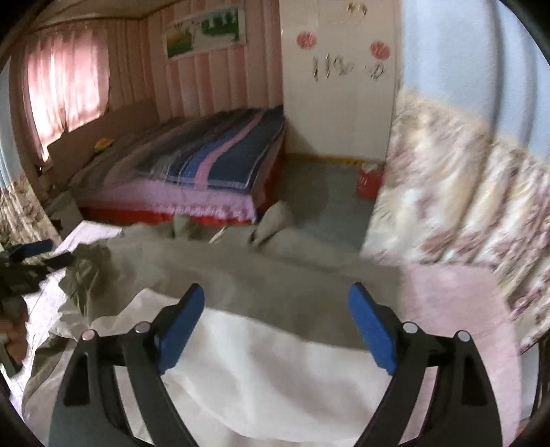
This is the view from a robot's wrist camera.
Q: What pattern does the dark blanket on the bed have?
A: The blanket has stripes in different colours.
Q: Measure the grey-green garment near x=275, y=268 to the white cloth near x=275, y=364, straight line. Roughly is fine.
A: about 0.10 m
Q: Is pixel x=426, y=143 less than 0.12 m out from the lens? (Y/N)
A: N
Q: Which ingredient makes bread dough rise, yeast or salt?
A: Yeast
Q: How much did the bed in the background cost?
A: Can't tell from the photo
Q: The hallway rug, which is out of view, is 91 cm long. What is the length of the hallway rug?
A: 91 cm
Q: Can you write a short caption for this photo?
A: A robot's-eye view of fabric spread out in a bedroom.
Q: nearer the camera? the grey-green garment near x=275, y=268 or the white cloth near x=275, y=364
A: the white cloth
